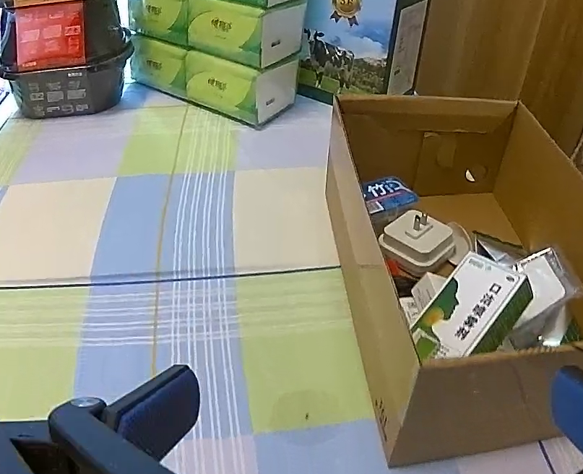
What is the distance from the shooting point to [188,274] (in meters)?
0.52

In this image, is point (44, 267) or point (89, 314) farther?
point (44, 267)

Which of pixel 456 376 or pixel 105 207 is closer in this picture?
pixel 456 376

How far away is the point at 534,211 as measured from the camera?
1.747 feet

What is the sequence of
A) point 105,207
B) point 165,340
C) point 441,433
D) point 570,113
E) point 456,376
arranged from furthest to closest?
point 570,113, point 105,207, point 165,340, point 441,433, point 456,376

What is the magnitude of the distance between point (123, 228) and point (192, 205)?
0.274 feet

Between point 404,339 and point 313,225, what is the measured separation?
28.4 cm

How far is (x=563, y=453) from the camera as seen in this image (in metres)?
0.37

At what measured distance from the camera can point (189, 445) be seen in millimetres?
381

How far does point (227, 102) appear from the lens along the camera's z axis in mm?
724

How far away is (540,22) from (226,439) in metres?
0.89

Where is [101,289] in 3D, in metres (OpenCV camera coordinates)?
(-0.185, 0.050, 0.500)

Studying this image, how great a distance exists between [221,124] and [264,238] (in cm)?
23.9

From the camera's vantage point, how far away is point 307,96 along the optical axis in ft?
2.63

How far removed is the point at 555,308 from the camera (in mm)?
394

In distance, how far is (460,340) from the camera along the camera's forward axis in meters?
0.36

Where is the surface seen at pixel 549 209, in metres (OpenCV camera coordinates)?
(0.260, -0.028, 0.502)

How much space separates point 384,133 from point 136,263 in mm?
292

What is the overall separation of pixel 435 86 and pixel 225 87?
0.42 meters

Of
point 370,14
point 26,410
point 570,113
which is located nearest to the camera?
point 26,410

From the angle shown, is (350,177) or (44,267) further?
(44,267)

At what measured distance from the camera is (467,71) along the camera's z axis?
920 millimetres

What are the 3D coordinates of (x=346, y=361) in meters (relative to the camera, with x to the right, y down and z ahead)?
(0.045, 0.105, 0.447)
